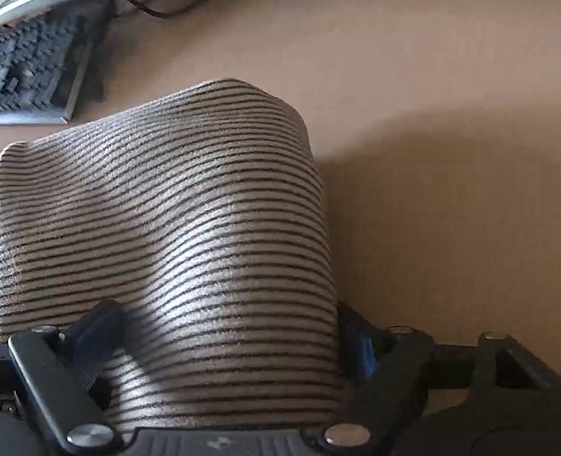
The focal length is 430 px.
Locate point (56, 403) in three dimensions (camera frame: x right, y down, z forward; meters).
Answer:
(-0.036, 0.030, 0.061)

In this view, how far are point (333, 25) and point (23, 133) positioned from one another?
0.33 meters

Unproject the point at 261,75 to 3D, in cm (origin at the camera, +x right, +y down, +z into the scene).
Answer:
(-1.0, -9.8, 26.8)

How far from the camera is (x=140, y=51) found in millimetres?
354

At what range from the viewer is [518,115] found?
0.615ft

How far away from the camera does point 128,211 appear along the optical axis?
0.14 metres

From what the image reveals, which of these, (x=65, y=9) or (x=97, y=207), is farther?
(x=65, y=9)

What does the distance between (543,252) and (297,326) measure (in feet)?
0.37

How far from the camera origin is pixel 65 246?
0.13 m

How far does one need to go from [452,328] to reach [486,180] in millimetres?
68

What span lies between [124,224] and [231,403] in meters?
0.07

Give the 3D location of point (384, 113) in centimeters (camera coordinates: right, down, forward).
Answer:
(5.6, -5.9, 21.8)

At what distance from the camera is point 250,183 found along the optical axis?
13.1 centimetres

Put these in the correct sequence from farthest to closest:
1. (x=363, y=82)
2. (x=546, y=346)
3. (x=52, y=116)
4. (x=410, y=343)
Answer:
1. (x=52, y=116)
2. (x=363, y=82)
3. (x=546, y=346)
4. (x=410, y=343)

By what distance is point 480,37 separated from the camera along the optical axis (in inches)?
8.64

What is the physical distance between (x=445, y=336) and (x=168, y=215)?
11.2cm

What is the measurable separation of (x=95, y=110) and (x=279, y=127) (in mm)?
245

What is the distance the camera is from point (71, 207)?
14.0 cm

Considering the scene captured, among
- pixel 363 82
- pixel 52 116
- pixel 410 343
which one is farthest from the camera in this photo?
pixel 52 116

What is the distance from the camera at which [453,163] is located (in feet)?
0.62

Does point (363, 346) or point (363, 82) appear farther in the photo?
point (363, 82)

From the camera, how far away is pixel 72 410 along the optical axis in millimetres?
61

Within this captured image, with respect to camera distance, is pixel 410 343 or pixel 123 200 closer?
pixel 410 343
